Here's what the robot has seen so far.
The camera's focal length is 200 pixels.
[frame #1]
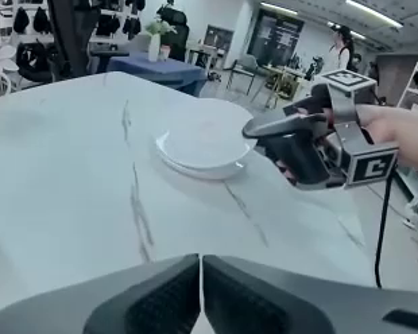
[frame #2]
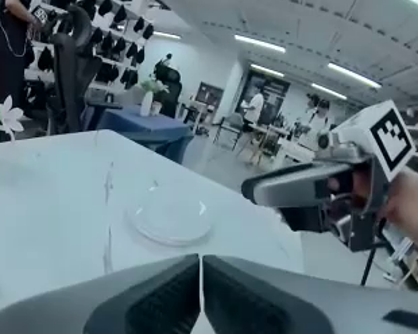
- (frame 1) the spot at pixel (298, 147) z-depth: 10.0 inches
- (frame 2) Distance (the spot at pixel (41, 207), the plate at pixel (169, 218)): 8.9 inches
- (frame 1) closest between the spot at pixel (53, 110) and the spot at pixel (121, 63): the spot at pixel (53, 110)
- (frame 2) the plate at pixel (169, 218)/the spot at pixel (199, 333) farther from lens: the plate at pixel (169, 218)
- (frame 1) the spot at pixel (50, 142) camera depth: 9.6 inches
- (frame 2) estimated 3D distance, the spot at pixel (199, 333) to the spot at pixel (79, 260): 6.8 inches
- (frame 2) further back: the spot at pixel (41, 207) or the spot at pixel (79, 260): the spot at pixel (41, 207)
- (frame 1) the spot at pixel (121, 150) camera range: 10.8 inches
